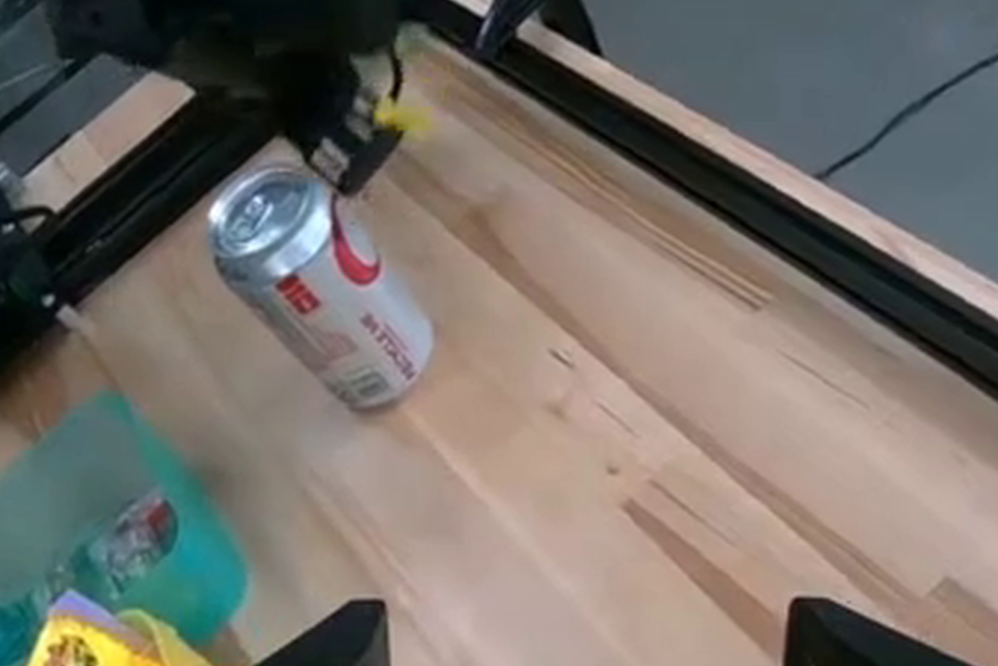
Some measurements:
teleop check: sideways distance from claw to the silver can?
Answer:
104 mm to the left, more or less.
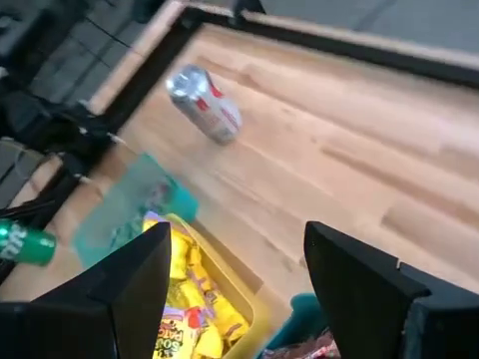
teleop check: sideways distance from claw to the teal bin at 303,325?
Answer:
81 mm to the right, more or less.
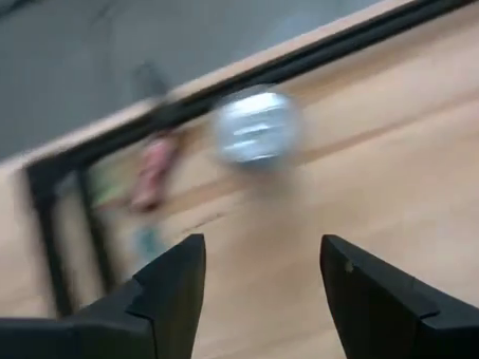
teleop check: sideways distance from claw to the black frame rail at 51,168?
Answer:
218 mm to the left, more or less.
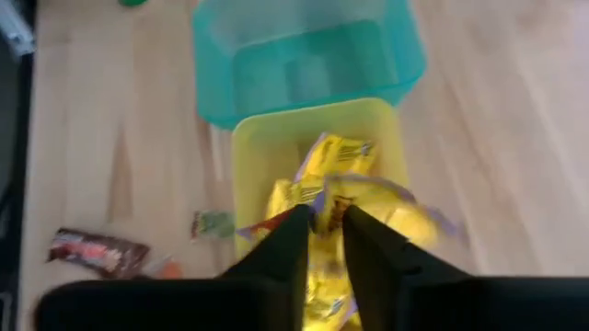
teleop check: sideways distance from claw to the teal bin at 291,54?
Answer:
21 mm to the left, more or less.
